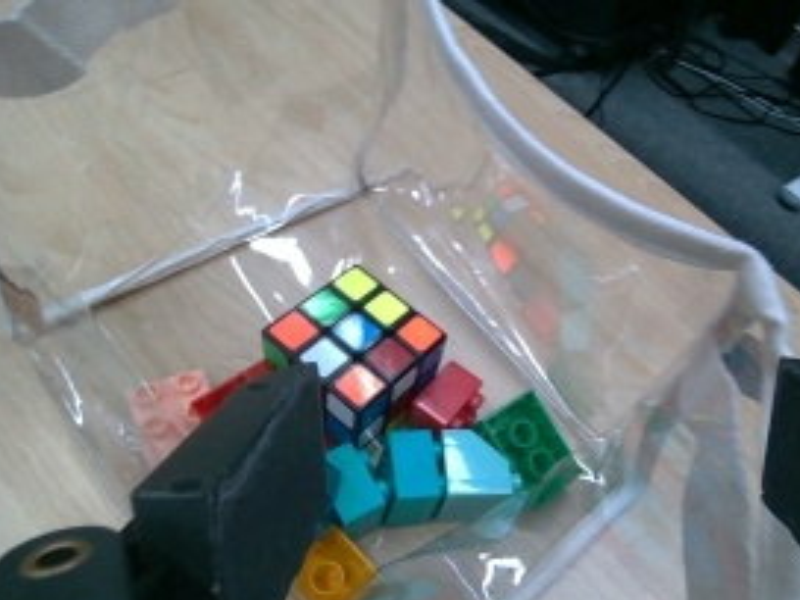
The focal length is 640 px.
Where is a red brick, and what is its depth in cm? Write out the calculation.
Position in the image: (448, 395)
Edges: (434, 430), (464, 369)
Size in the image = √((464 - 434)² + (430 - 369)²) = 68 px
Real size ≈ 3.3 cm
Distance = focal length · real size / size in the image = 640 · 3.3 / 68 = 31.1 cm
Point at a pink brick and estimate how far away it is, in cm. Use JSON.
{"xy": [166, 404], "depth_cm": 27.2}
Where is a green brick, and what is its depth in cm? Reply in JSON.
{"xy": [533, 442], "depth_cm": 30.5}
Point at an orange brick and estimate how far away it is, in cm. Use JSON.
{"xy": [333, 566], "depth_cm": 25.1}
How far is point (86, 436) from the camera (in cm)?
27.8
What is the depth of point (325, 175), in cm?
39.4
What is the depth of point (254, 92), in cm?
42.3
